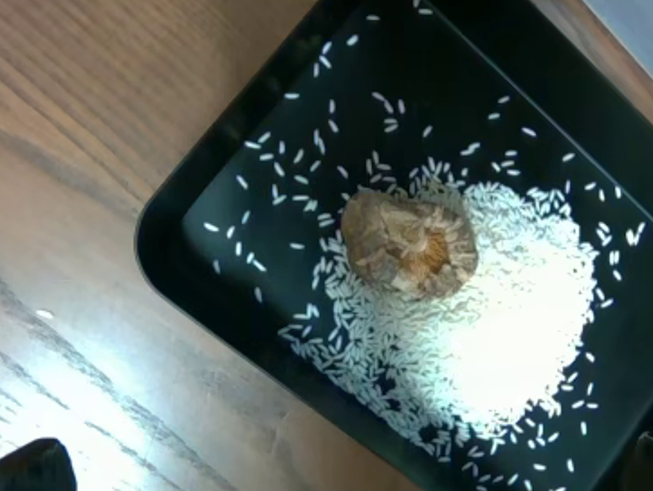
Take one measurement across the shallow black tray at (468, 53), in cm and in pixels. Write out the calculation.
True size ≈ 19.4 cm
Edges: (354, 435), (612, 89)
Size in the image = √((612 - 354)² + (435 - 89)²) = 432 px
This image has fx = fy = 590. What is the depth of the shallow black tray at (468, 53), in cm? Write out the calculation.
Distance from the camera = focal length × true size / size in the image = 590 × 19.4 / 432 = 26.5 cm
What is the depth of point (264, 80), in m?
0.241
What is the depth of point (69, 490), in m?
0.095
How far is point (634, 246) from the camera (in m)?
0.303
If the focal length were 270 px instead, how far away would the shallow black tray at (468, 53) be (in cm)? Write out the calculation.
Distance from the camera = focal length × true size / size in the image = 270 × 19.4 / 432 = 12.1 cm
